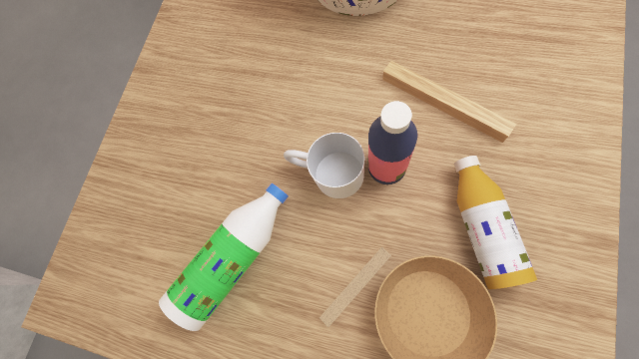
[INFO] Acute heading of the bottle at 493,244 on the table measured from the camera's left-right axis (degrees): 78°
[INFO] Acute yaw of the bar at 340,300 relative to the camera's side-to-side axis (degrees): 47°
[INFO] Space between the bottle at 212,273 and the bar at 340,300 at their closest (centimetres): 11 centimeters
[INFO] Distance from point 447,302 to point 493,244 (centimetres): 10 centimeters
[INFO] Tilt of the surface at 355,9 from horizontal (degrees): 68°
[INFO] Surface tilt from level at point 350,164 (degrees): 1°
